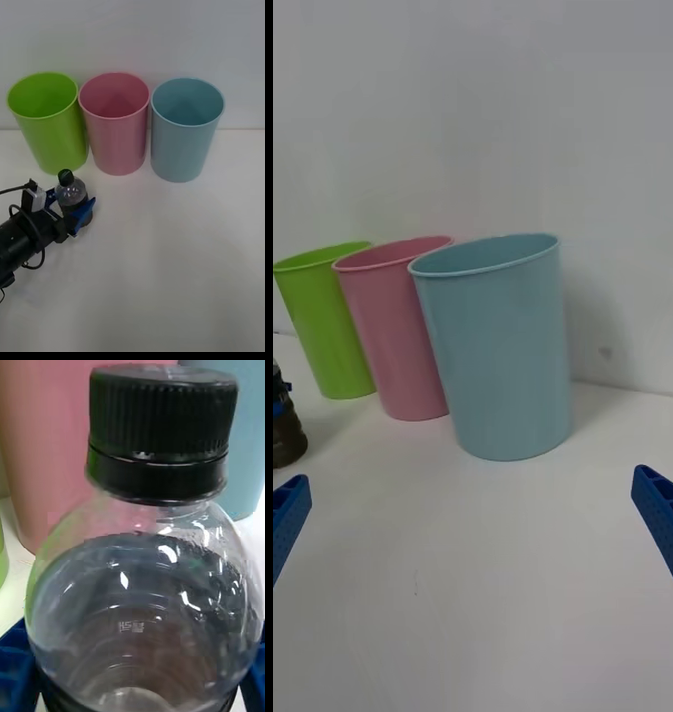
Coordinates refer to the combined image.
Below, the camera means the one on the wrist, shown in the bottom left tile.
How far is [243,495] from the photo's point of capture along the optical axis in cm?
33.6

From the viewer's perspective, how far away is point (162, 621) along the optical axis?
0.270ft

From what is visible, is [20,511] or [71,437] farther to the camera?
[20,511]

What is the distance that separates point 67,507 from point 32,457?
47mm

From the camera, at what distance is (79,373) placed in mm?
179

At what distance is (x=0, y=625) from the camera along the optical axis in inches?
8.93

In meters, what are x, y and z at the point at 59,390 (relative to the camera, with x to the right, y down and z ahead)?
(-0.047, -0.094, 0.184)

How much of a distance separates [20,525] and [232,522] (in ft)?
0.77

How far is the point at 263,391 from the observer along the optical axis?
26.0 cm

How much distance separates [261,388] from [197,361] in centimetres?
6.4

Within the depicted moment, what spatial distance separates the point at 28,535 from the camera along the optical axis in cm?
28.0

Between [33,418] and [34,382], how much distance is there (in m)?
0.03

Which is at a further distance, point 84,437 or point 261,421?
point 261,421

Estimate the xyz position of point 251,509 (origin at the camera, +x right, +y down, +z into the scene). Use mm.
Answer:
(150, -34, 365)

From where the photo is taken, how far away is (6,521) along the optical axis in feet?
1.08

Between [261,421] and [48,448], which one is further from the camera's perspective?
[261,421]

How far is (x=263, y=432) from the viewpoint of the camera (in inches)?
11.40

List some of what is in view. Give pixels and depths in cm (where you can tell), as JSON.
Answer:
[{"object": "bottle", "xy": [145, 594]}, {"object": "pink bin", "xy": [76, 370], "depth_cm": 17.7}]
